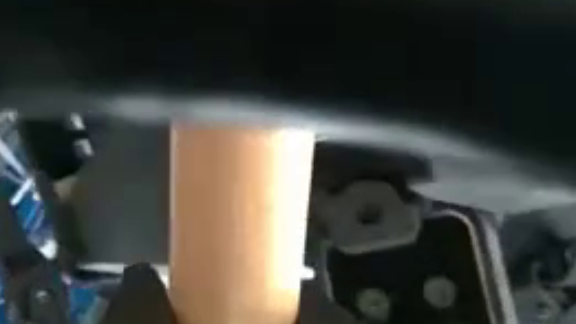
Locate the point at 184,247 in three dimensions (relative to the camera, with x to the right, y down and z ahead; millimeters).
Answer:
(-13, 11, 91)

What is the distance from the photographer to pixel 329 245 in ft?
0.654

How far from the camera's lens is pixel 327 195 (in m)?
0.192

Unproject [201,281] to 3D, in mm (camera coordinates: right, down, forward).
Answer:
(-11, 15, 90)

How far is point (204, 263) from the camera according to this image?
3.55 inches

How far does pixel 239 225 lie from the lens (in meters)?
0.089

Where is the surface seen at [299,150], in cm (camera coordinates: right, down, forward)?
(0.1, -0.1, 9.1)

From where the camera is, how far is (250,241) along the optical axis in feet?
0.294

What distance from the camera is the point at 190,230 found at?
90 millimetres

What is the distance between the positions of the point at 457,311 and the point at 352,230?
0.040m

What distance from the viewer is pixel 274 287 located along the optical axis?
0.300ft

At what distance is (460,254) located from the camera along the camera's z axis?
20.2 centimetres

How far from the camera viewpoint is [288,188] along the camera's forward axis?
0.300 ft
